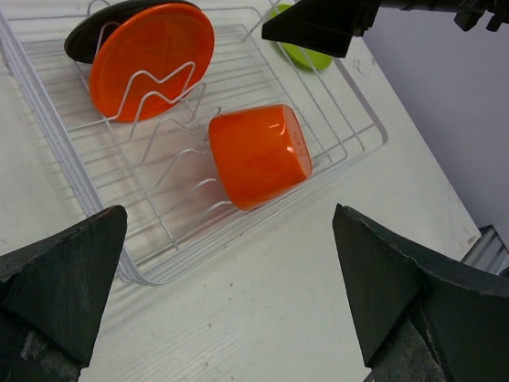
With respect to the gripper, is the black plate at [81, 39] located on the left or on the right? left
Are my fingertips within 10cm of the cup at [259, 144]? nope
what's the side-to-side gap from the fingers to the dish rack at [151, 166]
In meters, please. left by 0.100m
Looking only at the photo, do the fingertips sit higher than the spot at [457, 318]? yep
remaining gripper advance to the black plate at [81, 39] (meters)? around 0.243m
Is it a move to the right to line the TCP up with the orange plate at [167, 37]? nope
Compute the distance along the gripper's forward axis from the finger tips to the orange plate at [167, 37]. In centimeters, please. around 25.9cm
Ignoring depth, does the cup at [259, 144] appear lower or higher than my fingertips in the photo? higher
